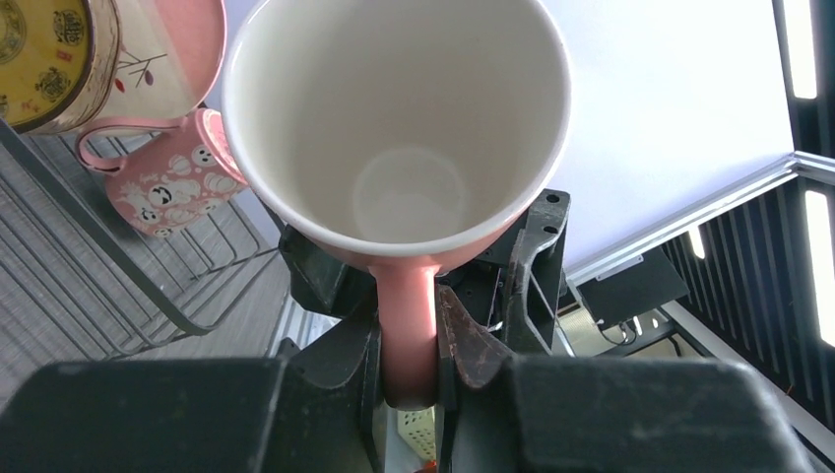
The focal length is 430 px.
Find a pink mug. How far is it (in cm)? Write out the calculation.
Position in the image: (169, 181)
Edge pixels: (139, 119), (199, 216)
Apparent size = √((199 - 139)² + (216 - 119)²) = 114 px
Real size ≈ 10.0 cm
Distance from the camera = focal length · real size / apparent size = 430 · 10.0 / 114 = 37.7 cm
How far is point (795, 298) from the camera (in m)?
2.428
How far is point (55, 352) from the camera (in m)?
0.306
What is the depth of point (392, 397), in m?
0.105
